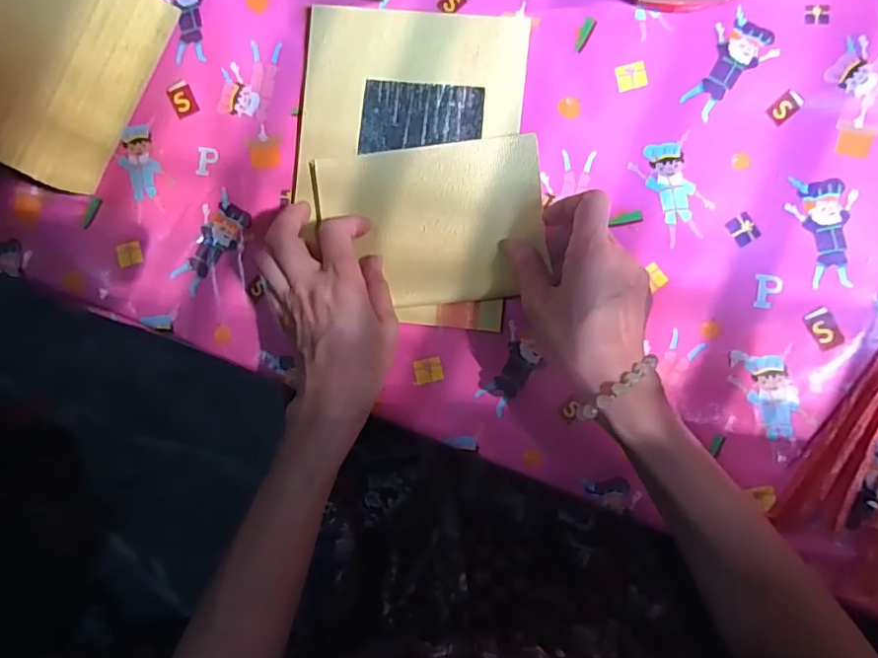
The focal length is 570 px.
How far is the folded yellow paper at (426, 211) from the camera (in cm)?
41.1
